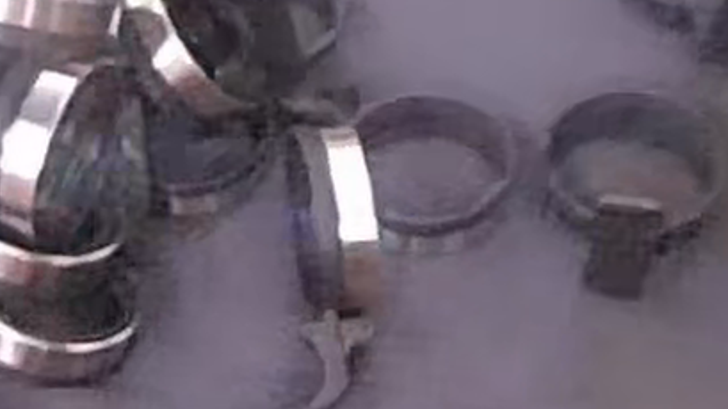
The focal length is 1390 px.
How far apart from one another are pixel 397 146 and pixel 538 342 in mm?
102

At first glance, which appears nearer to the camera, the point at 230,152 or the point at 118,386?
the point at 118,386

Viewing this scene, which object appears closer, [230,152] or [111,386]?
[111,386]

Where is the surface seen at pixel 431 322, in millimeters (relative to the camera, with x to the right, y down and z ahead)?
(26, 46, 535)

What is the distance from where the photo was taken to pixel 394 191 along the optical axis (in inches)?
22.40

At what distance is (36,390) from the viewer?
0.50m

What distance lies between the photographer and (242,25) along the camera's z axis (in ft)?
1.88

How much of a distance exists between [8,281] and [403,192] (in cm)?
16.7

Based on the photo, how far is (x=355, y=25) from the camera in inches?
24.28

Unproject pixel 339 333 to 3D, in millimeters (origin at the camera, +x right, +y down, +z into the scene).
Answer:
(-9, 46, 492)

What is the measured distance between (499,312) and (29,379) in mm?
179

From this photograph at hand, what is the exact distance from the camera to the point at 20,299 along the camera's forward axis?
49.2 cm

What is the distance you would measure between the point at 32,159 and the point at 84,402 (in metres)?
0.10

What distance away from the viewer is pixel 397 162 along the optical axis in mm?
575

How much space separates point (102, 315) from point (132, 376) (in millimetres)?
25

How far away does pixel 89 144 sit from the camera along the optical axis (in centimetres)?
52.4

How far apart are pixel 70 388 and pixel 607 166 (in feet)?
0.74

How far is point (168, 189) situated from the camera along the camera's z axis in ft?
1.80

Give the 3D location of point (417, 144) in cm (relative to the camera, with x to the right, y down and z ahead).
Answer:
(2.2, -2.4, 57.3)

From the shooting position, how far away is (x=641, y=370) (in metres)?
0.52
